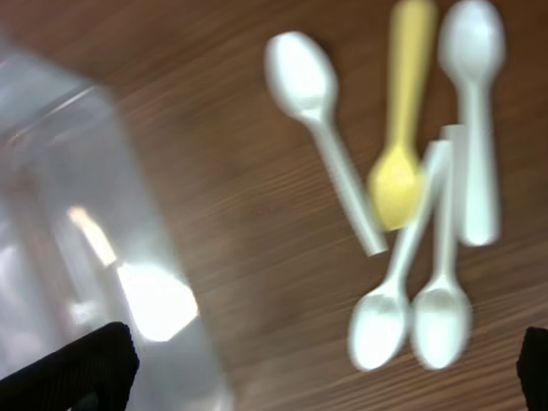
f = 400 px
**Question:** If I put my fingers on the right side of the outermost spoon @ x=383, y=312, from the camera's view, are they between the outermost spoon @ x=383, y=312 and the white spoon @ x=298, y=69?
1) no
2) yes
**Answer:** 1

**Question:** If the gripper's shell got scuffed by the yellow spoon @ x=396, y=174, which side, right or left in the camera's view, would the scuff least likely be on?
1) right
2) left
**Answer:** 2

**Question:** In this photo, which way should my eyes move to go from the white spoon @ x=298, y=69 to the yellow spoon @ x=396, y=174, right or left?
1) left
2) right
**Answer:** 2

**Question:** If the image were rotated by two quarter turns, would the outermost spoon @ x=383, y=312 sit on the right or left?
1) right
2) left
**Answer:** 2

